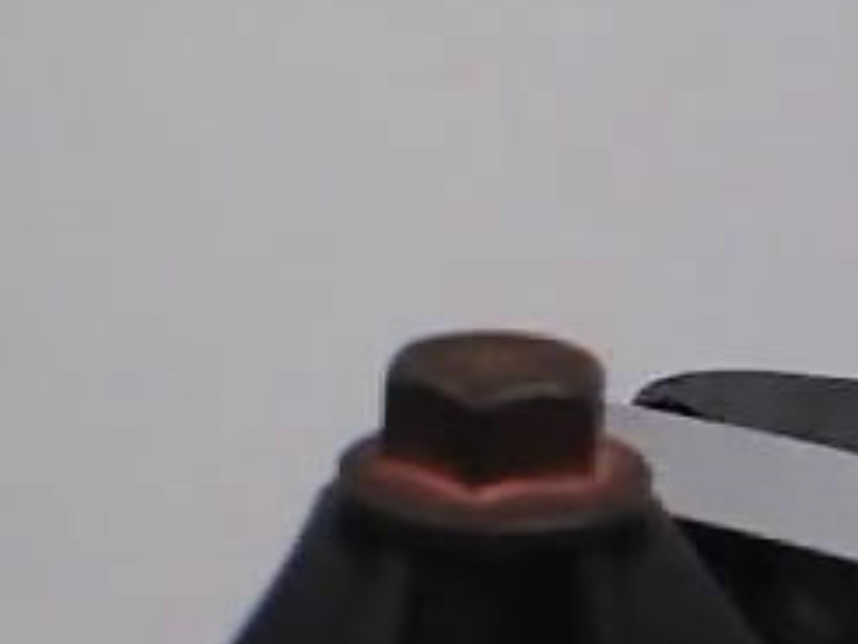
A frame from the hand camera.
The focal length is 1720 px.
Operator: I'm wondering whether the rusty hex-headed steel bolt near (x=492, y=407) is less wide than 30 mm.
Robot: yes
